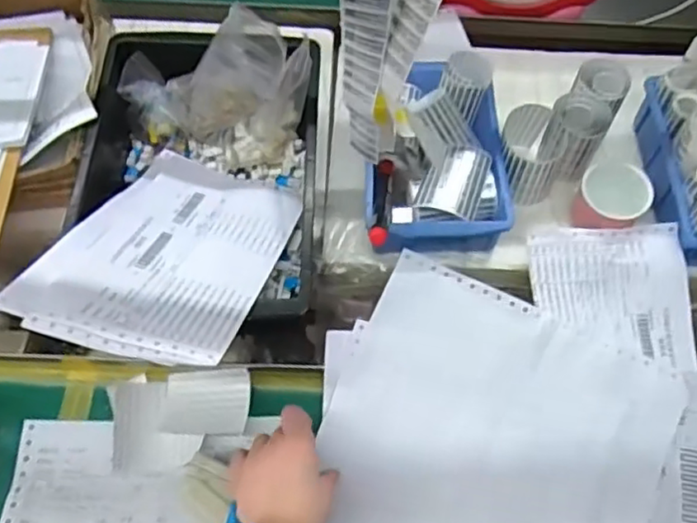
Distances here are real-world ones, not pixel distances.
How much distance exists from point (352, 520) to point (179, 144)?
1.271 feet

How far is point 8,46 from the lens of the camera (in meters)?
0.66

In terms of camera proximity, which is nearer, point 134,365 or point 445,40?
point 134,365

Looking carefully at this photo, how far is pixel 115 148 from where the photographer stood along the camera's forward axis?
2.102ft

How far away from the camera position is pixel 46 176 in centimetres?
57.5

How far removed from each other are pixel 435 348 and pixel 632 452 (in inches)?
7.41

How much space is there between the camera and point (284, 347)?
66.3 cm

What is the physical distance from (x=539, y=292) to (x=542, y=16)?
39.8 cm

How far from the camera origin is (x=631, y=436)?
53.7 centimetres

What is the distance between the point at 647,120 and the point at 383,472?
431mm

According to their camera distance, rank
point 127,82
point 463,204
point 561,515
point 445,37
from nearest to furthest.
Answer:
point 561,515, point 463,204, point 127,82, point 445,37

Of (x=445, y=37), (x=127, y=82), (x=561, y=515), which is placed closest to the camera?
(x=561, y=515)

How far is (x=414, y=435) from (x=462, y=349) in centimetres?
8.4

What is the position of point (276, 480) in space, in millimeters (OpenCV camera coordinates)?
(-50, 152, 450)

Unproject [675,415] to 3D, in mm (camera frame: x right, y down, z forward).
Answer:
(282, 132, 539)

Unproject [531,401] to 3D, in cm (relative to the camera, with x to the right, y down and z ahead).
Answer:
(15.6, 11.9, 54.1)

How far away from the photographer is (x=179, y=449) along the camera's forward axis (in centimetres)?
55.1

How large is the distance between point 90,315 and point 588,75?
0.49 m

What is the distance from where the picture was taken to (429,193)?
1.881 feet

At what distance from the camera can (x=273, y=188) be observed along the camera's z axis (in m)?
0.62

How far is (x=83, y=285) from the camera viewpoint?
47.8 cm

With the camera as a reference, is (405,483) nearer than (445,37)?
Yes
